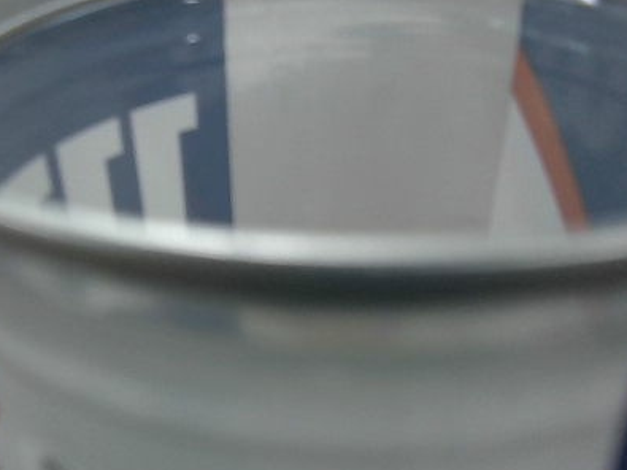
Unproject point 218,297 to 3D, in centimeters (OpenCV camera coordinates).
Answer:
(-1.0, 0.6, 7.6)

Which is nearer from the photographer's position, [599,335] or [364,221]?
[599,335]

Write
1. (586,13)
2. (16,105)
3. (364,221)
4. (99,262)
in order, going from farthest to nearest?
(364,221), (586,13), (16,105), (99,262)

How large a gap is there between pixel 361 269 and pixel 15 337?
0.043 meters

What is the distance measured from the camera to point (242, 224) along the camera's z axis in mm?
172

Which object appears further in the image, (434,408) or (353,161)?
(353,161)

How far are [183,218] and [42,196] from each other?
0.114 feet

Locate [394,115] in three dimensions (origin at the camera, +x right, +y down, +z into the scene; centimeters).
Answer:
(1.8, -2.7, 17.1)

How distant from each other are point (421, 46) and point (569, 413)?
0.099 m

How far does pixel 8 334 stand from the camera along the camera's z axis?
0.087 meters

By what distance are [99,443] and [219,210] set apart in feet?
0.285

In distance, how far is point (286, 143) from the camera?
0.170 meters

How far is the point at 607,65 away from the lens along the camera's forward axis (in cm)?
15.3

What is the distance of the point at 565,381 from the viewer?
0.088 m

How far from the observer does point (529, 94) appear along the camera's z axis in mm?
163

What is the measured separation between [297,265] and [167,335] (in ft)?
0.055

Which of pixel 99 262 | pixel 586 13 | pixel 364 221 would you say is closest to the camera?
pixel 99 262

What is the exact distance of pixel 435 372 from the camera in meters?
0.080

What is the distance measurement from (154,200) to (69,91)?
30 millimetres

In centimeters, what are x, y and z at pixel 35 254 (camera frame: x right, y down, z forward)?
(-3.1, 0.2, 7.9)

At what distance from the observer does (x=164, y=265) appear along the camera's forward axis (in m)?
0.075

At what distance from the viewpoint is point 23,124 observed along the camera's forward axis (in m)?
0.134

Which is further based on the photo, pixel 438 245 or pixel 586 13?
pixel 586 13
